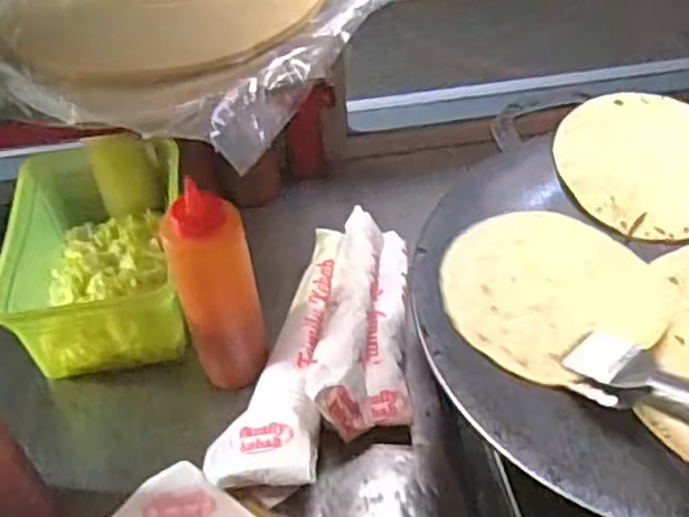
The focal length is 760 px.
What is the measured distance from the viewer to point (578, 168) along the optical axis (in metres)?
0.58

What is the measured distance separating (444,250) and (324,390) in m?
0.14

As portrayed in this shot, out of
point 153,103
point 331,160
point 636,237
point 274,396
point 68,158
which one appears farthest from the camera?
point 331,160

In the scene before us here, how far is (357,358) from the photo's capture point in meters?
0.60

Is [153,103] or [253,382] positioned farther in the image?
[253,382]

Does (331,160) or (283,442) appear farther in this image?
(331,160)

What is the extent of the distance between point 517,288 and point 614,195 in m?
0.12

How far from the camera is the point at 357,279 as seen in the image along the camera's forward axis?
0.64 meters

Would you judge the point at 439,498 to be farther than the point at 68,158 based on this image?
No

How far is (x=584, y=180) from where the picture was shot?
22.45 inches

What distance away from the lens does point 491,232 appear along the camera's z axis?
542mm

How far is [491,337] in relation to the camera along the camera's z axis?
48.0 cm

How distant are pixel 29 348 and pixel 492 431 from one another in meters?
0.42

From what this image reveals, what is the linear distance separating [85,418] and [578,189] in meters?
0.46

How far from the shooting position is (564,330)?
491 mm

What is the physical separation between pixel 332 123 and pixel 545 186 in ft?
1.09

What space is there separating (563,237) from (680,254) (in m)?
0.08

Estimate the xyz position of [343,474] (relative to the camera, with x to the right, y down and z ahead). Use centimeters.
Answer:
(-0.1, 16.9, 60.4)

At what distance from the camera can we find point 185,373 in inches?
27.53

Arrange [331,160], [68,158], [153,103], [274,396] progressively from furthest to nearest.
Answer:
[331,160] > [68,158] > [274,396] > [153,103]

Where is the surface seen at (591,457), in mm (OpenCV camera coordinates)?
(137, 110, 424)

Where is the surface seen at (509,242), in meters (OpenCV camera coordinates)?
(0.117, -0.011, 0.537)

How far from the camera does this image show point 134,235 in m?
0.77
